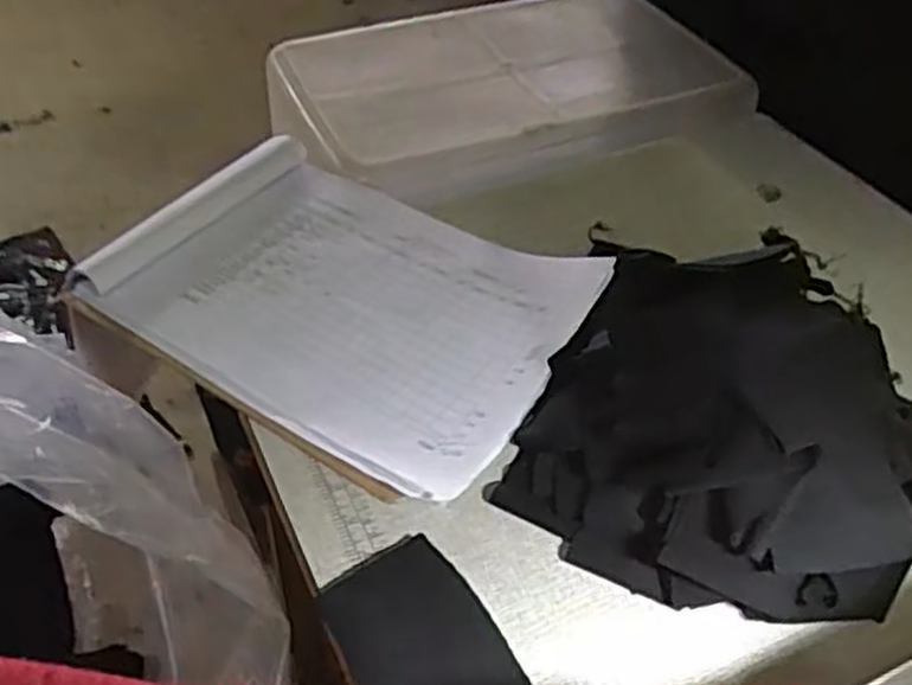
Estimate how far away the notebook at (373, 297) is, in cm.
62.1
